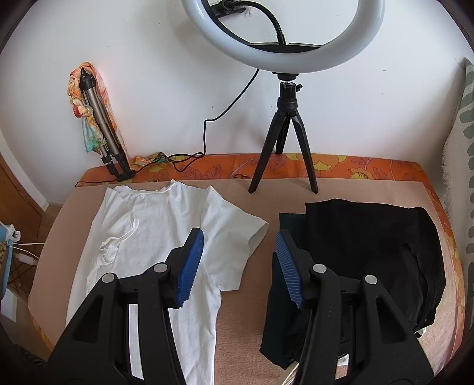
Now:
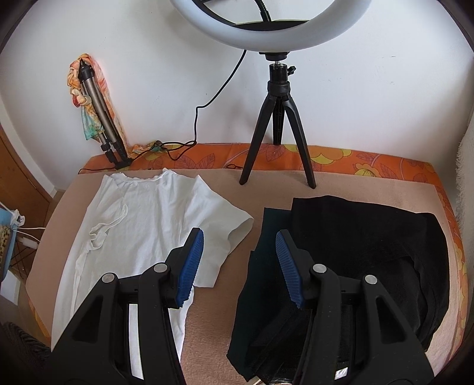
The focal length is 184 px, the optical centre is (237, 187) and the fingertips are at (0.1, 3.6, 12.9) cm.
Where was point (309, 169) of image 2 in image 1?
[312, 176]
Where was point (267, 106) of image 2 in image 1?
[277, 121]
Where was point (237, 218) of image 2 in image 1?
[253, 224]
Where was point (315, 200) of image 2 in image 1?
[325, 204]
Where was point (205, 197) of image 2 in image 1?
[220, 207]
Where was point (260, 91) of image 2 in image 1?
[264, 105]
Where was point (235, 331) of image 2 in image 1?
[266, 326]
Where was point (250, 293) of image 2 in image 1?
[279, 289]
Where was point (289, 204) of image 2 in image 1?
[302, 208]
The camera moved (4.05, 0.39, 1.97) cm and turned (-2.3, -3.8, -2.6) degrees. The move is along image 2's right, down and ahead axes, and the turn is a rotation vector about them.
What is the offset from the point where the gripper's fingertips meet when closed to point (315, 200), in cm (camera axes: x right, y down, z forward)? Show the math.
Same point in image 1: (325, 204)
Lens distortion: too large to triangulate
Depth ≈ 19.8 cm
Right of the camera ≈ 9.1 cm
Down from the camera ≈ 1.6 cm
From the fingertips = (right, down, depth) − fingertips = (9.1, 1.6, 19.8) − (0.1, 3.6, 12.9) = (9.0, -2.0, 6.9) cm
Between the fingers? no
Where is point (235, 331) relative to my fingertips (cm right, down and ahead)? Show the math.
Same point in image 1: (266, 326)
Lens distortion: too large to triangulate
Depth ≈ 14.0 cm
Right of the camera ≈ -0.2 cm
Down from the camera ≈ 14.3 cm
From the fingertips = (right, down, depth) − fingertips = (-0.2, 14.3, 14.0) − (0.1, 3.6, 12.9) = (-0.3, 10.7, 1.1) cm
Between the fingers? no
